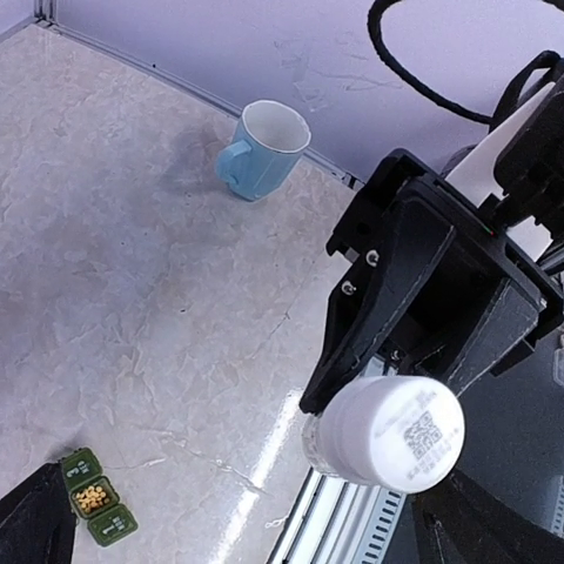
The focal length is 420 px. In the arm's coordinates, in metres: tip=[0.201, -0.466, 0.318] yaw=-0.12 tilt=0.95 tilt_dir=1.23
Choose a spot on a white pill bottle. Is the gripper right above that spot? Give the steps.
White pill bottle: pixel (390, 431)
Going straight down, the gripper lands at: (147, 477)
Offset right in the picture ≈ 0.028 m
Offset up in the picture ≈ 0.011 m
Picture right, in the arm's axes = (cos(yaw), sin(yaw)) = (cos(-0.12), sin(-0.12)) = (0.993, -0.120)
Picture up, in the arm's axes = (-sin(yaw), cos(yaw)) = (0.120, 0.993)
Move = offset right × picture right + offset up × picture up = 0.028 × (0.993, -0.120) + 0.011 × (0.120, 0.993) = (0.029, 0.008) m
New position = tip + move = (0.201, -0.466) + (0.029, 0.008) = (0.230, -0.458) m
Distance to move = √(0.029² + 0.008²) = 0.030 m
Lined up (within 0.02 m)? 0.030 ≥ 0.02, so no
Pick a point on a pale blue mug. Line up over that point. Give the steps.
Pale blue mug: pixel (252, 175)
Going straight down, the gripper lands at: (147, 477)
Offset right in the picture ≈ 0.095 m
Offset up in the picture ≈ 0.326 m
Picture right, in the arm's axes = (cos(yaw), sin(yaw)) = (cos(-0.12), sin(-0.12)) = (0.993, -0.120)
Picture up, in the arm's axes = (-sin(yaw), cos(yaw)) = (0.120, 0.993)
Move = offset right × picture right + offset up × picture up = 0.095 × (0.993, -0.120) + 0.326 × (0.120, 0.993) = (0.133, 0.312) m
New position = tip + move = (0.201, -0.466) + (0.133, 0.312) = (0.334, -0.154) m
Distance to move = √(0.133² + 0.312²) = 0.339 m
Lined up before the move (within 0.02 m)? 0.339 ≥ 0.02, so no
